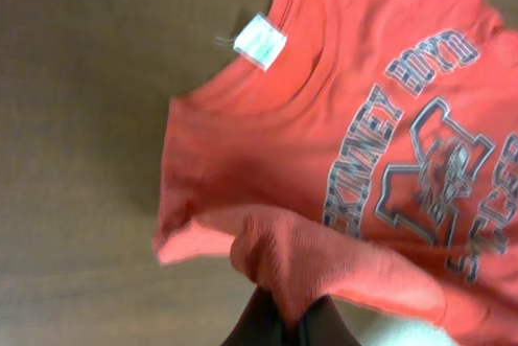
Prompt: If this photo were printed as a transparency, would the T-shirt seen at x=431, y=138 appear on the left or right when viewed face-down?
Response: Left

Prompt: Suppose a toy car drives from the T-shirt seen at x=431, y=138 straight to the photo's left side. Does it have to cross the middle of the photo?
Response: Yes

